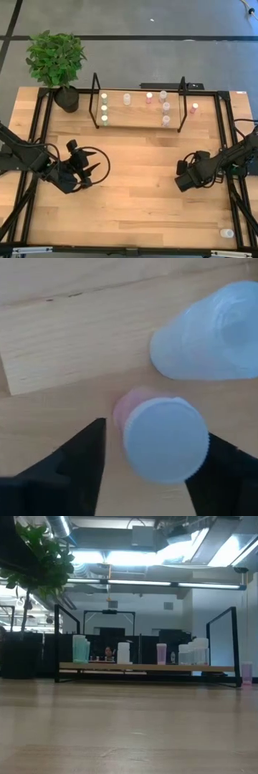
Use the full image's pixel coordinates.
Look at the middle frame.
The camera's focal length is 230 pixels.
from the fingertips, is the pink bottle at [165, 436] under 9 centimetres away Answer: yes
